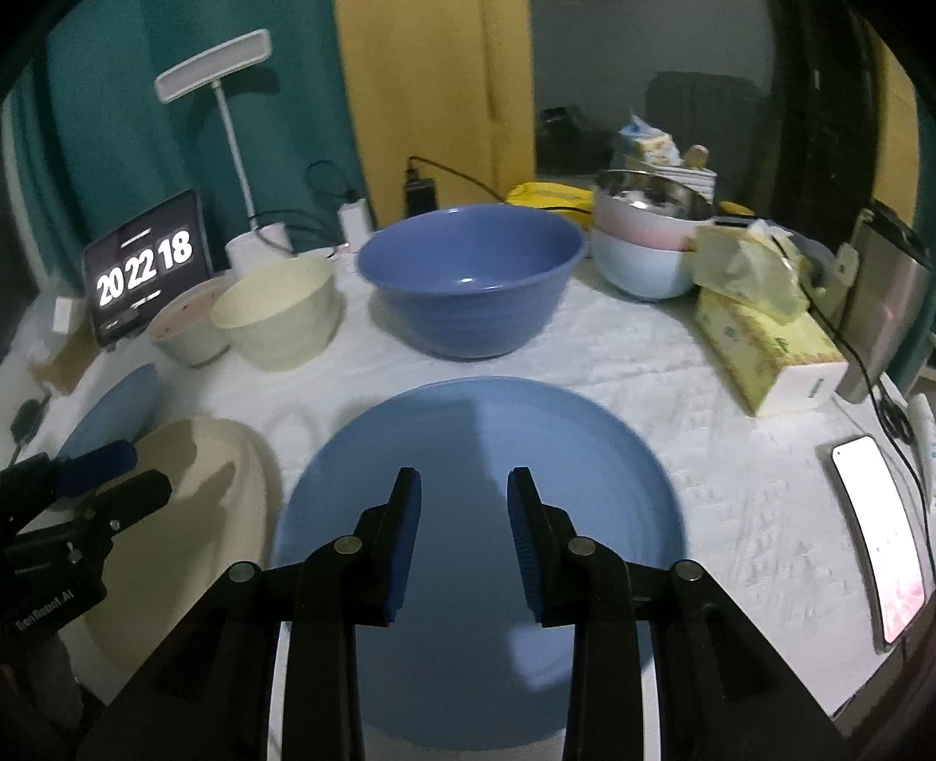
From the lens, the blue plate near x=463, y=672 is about 11.9 centimeters away.
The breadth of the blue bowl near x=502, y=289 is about 11.6 centimeters.
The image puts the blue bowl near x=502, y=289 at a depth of 18.6 centimeters.
